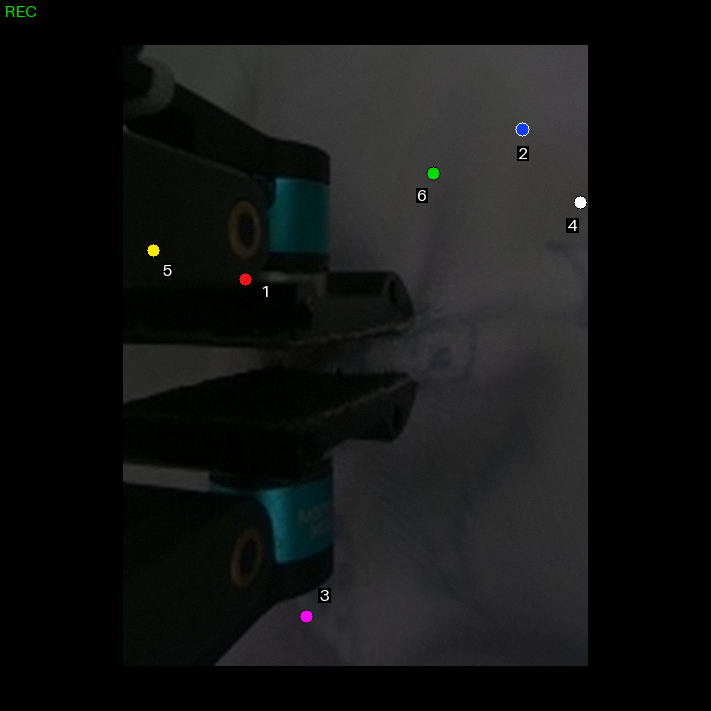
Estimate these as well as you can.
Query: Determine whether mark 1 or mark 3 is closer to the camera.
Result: Mark 1 is closest.
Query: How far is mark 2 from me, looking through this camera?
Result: About 15.0 centimeters from the camera.
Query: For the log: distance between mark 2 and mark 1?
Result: Just about 10.3 centimeters.
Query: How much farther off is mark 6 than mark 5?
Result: 7.6 centimeters farther.
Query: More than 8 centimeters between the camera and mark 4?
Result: Yes.
